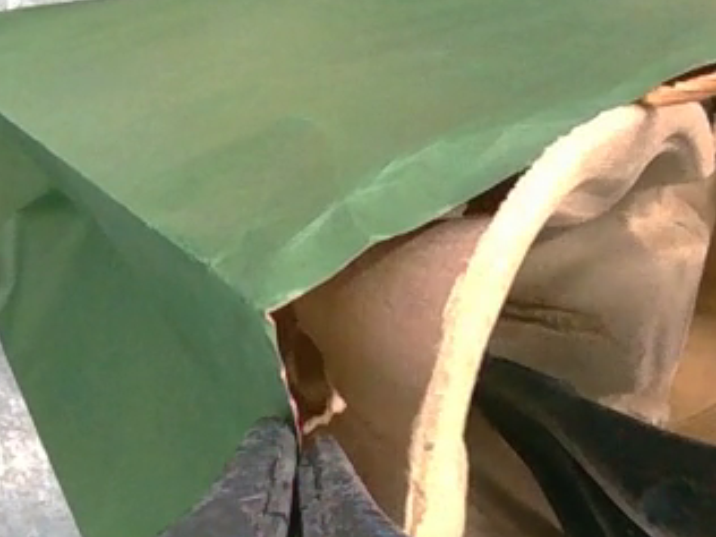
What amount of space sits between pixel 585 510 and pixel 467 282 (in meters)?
0.069

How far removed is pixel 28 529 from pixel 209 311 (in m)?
0.273

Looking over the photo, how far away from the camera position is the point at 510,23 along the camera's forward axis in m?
0.209

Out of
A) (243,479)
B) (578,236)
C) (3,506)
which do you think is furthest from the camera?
(3,506)

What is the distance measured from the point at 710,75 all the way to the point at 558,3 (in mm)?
67

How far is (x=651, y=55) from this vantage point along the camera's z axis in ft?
0.552

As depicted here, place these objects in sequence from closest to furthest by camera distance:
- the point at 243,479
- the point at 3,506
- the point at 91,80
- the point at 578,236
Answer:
the point at 243,479 < the point at 578,236 < the point at 91,80 < the point at 3,506

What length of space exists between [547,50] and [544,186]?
2.30 inches

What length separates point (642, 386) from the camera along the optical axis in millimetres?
208

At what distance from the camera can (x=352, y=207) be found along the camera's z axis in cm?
13.9

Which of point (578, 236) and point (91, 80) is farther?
point (91, 80)

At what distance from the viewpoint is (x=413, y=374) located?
0.134m

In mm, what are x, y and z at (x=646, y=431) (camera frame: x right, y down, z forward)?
(46, 26, 158)

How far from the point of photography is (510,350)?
208mm

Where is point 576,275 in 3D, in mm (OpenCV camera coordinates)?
(43, 2, 198)

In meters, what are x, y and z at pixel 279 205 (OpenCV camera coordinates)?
(-0.012, -0.009, 0.148)

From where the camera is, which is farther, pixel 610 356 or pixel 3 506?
pixel 3 506

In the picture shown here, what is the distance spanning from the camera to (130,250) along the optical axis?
17.6cm

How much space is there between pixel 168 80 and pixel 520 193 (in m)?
0.117

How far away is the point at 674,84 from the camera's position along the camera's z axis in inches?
6.35

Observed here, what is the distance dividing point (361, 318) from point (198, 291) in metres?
0.025

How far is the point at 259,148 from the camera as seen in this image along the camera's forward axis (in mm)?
171
